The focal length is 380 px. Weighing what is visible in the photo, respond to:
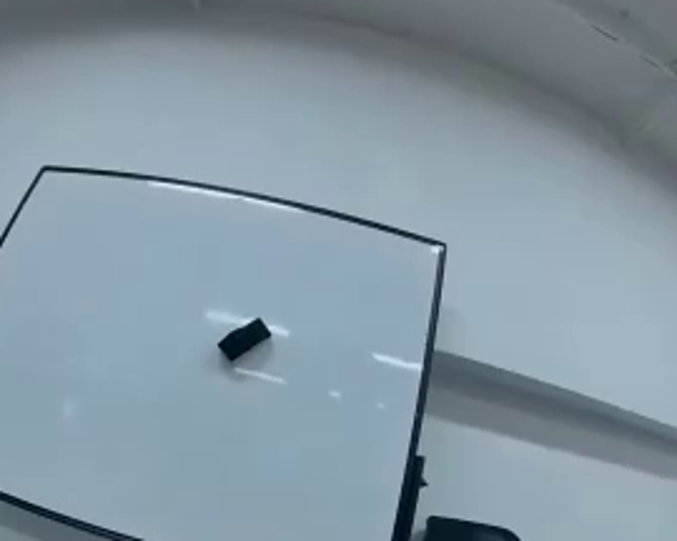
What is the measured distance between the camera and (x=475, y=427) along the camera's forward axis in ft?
3.638

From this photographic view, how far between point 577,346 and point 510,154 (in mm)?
874

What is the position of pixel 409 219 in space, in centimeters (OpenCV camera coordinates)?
(23.9, -17.9, 132.4)

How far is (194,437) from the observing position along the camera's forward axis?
0.724 meters

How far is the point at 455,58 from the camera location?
6.437 ft

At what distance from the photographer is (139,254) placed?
36.98 inches

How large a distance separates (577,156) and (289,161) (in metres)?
1.354

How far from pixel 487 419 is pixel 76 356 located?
47.61 inches

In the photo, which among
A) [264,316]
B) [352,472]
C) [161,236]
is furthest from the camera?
[161,236]

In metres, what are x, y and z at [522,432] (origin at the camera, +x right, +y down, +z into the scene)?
(0.633, 0.510, 1.119)

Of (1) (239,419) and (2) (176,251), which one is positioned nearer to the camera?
(1) (239,419)

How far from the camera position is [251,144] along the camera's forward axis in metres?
1.423

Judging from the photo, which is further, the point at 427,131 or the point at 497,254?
the point at 427,131

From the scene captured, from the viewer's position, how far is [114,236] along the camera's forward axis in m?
0.960

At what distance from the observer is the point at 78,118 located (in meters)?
1.452

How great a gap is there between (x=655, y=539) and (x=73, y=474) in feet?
6.496

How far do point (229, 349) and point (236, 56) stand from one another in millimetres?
1495

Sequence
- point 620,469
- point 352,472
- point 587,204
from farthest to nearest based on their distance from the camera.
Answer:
point 587,204 > point 620,469 > point 352,472

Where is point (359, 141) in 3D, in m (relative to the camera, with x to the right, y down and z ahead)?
(0.079, -0.492, 1.495)

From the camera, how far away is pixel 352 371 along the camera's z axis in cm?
84.7

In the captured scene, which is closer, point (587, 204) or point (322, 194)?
point (322, 194)

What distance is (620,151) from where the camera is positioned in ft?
6.137

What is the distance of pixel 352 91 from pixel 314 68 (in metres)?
0.219
